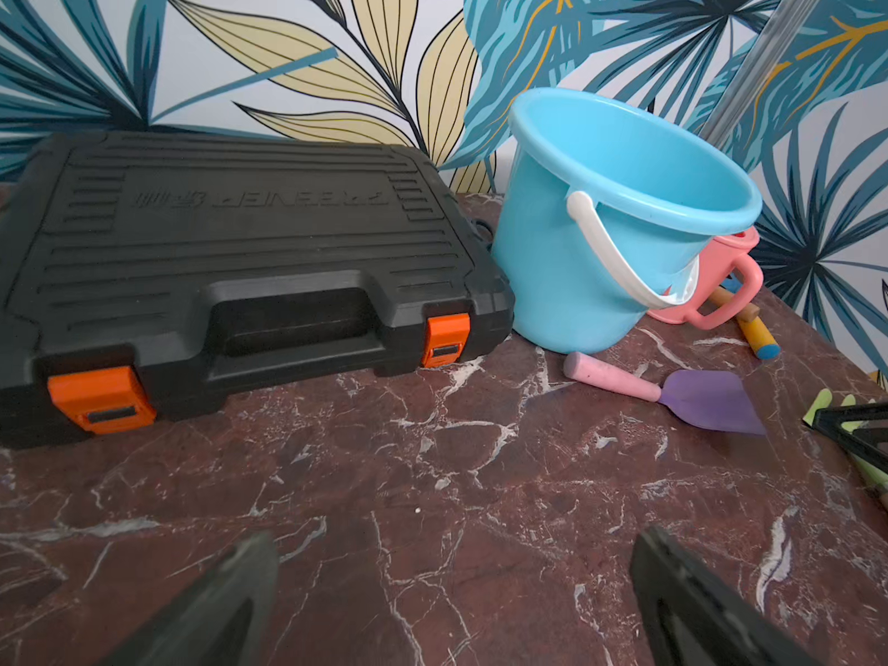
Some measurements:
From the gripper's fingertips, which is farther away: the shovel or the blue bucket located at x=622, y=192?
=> shovel
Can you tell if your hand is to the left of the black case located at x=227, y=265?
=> no
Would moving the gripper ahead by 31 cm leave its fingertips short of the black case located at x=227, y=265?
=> no
